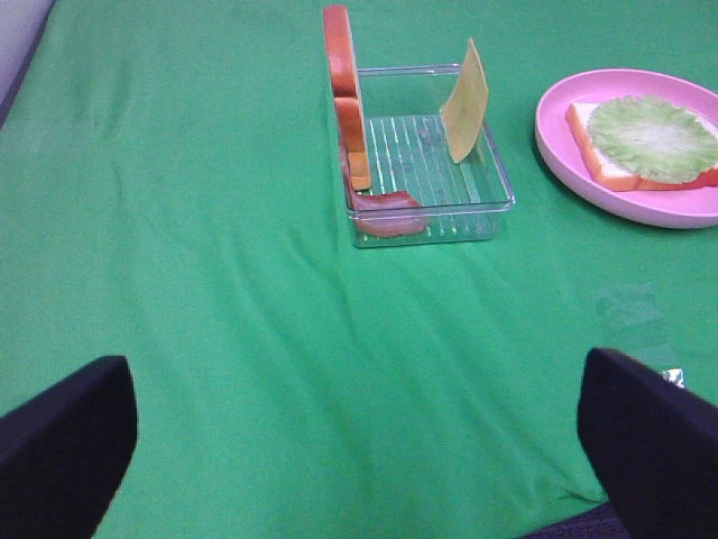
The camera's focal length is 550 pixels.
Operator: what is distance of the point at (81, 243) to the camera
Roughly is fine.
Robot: The depth is 46 cm.
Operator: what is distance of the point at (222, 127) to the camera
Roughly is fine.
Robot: The depth is 56 cm.
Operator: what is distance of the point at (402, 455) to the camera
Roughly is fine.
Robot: The depth is 35 cm.
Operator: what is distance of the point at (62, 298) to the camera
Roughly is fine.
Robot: The depth is 42 cm.
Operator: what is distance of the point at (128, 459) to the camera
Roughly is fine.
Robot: The depth is 12 cm.
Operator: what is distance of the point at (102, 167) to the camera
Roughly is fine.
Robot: The depth is 52 cm.
